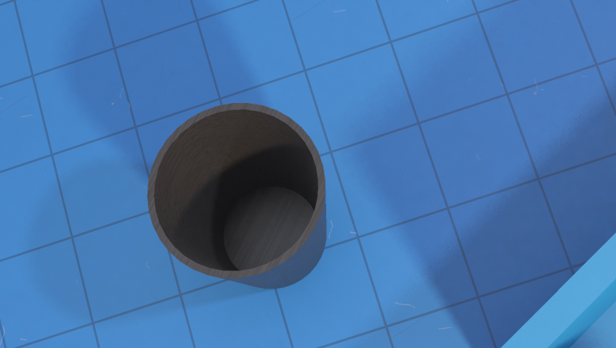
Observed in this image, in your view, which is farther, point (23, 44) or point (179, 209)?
point (23, 44)

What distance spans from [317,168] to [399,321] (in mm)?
107

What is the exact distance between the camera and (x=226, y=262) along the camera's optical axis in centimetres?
58.5

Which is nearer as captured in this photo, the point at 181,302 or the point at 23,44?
the point at 181,302

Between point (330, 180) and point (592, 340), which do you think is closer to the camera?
point (592, 340)

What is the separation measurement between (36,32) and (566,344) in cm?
31.8

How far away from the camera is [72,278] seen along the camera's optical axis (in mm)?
613

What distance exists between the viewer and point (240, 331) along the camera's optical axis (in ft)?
1.946

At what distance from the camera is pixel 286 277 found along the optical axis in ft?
1.826

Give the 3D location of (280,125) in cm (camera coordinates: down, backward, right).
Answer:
(-2.1, -52.9, -1.2)

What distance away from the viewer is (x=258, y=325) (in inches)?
23.34

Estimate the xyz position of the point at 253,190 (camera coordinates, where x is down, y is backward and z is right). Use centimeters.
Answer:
(0.8, -60.6, -2.7)

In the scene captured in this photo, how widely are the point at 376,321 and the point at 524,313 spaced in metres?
0.069

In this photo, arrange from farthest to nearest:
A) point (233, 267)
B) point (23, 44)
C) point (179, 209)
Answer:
point (23, 44), point (233, 267), point (179, 209)

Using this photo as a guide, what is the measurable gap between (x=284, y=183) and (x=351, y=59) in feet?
0.245

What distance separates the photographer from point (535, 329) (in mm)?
455

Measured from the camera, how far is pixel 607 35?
606 millimetres

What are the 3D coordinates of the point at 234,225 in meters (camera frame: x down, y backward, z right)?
(0.025, -0.603, -0.036)

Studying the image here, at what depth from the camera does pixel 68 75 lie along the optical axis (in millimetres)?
642

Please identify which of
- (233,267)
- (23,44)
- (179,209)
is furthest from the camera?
(23,44)

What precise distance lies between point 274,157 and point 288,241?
0.049 m

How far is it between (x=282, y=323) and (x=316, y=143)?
0.091 m

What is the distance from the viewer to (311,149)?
1.696 feet
